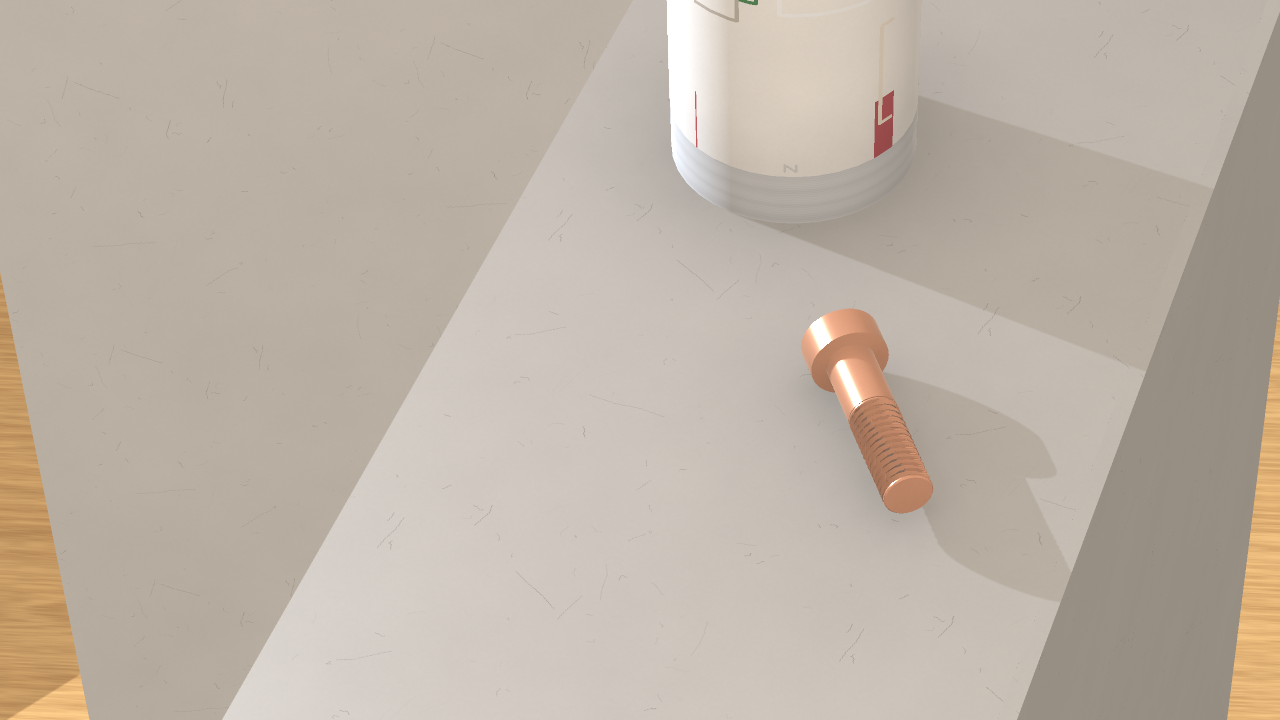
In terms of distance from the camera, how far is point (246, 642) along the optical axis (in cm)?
125.6

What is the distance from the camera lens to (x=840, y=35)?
0.860m

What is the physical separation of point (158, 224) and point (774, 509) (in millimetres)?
351

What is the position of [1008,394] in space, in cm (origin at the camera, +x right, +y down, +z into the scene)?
(8.5, 0.8, 85.4)

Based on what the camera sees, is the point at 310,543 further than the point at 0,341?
No

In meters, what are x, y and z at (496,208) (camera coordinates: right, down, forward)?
(-0.044, -0.047, 1.138)

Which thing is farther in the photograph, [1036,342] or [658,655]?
[1036,342]

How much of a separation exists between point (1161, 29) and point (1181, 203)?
6.7 centimetres

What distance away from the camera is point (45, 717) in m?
2.608

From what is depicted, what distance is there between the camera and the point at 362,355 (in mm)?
1172

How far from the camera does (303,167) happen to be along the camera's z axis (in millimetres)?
1116

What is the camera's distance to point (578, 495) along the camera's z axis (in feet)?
2.737

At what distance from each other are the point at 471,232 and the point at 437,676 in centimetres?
36.3

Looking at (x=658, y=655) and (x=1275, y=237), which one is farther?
(x=1275, y=237)

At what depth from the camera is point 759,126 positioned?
2.885ft

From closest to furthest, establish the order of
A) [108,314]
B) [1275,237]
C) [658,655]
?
[658,655]
[1275,237]
[108,314]

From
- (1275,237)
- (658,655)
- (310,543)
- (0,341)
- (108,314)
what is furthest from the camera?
(0,341)

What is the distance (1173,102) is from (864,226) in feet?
0.298

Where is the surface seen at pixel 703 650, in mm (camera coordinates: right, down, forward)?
(14, 63, 800)

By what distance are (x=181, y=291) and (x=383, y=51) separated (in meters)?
0.110

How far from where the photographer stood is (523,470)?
841 mm

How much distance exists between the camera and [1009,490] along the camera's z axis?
83.2 centimetres

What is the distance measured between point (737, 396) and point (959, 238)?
7.6 cm
